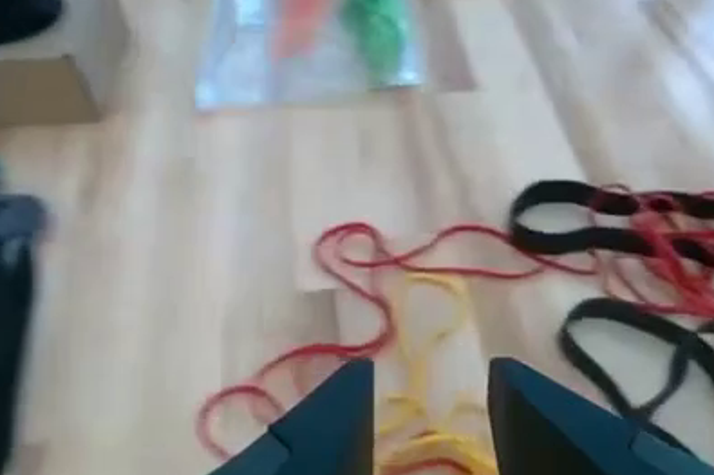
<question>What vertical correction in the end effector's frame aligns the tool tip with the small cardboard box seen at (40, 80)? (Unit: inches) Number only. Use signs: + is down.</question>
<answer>-2.1</answer>
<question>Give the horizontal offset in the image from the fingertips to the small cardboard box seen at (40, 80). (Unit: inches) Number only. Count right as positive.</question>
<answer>-8.9</answer>
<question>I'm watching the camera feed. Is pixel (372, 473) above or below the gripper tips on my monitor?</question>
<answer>below</answer>
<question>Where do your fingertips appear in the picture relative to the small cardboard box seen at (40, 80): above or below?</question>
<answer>below</answer>
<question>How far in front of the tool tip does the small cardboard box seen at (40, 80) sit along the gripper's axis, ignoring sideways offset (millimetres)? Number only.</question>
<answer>290</answer>
